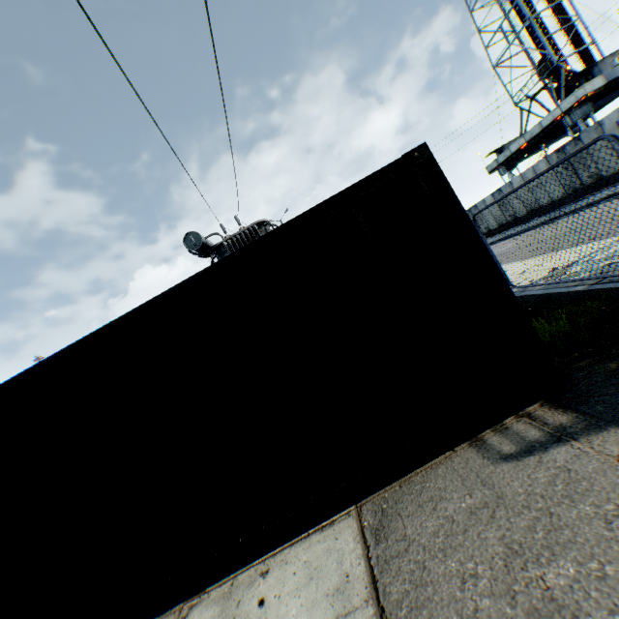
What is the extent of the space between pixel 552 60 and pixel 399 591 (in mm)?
41294

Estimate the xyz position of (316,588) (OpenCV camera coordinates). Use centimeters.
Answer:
(6, 231, 256)

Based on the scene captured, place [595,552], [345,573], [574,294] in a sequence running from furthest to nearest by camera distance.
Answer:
[574,294]
[345,573]
[595,552]

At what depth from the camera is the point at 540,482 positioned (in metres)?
2.39

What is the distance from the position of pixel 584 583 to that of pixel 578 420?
150 centimetres

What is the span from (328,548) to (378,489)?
76 centimetres

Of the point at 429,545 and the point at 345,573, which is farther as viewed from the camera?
the point at 345,573

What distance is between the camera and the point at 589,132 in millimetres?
16828

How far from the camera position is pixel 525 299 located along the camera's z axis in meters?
7.05

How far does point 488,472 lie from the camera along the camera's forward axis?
2.74 meters

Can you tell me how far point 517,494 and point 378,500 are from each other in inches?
51.2

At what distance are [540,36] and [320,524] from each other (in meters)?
41.7

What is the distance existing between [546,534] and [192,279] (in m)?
3.62

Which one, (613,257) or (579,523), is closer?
(579,523)

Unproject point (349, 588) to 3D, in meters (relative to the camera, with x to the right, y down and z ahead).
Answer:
(0.31, 2.16, 2.40)

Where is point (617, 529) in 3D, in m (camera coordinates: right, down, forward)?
(1.82, 1.30, 1.83)

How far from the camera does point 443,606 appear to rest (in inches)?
76.1

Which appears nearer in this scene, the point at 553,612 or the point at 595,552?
the point at 553,612

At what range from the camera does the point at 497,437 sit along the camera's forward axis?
310 cm

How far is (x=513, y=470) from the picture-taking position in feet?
8.61

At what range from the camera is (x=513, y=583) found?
6.07 feet

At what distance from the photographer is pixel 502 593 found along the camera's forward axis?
1.83 metres

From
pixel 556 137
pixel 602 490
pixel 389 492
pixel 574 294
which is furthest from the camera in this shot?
pixel 556 137
